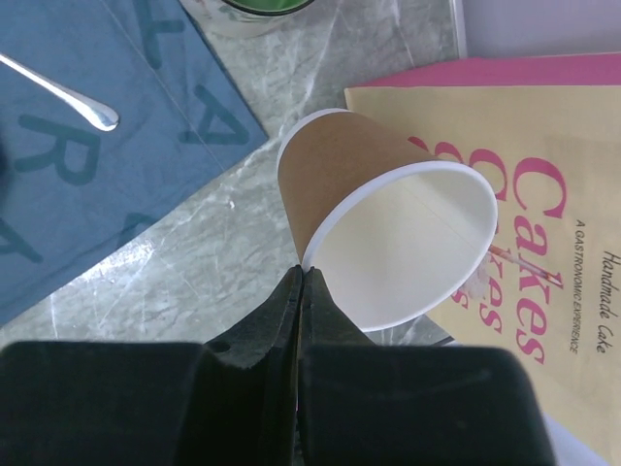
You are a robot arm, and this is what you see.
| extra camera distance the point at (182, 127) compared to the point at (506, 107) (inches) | 5.2 |
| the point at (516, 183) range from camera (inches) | 8.0 |
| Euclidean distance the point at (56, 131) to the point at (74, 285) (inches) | 5.3 |
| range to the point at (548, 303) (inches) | 8.4 |
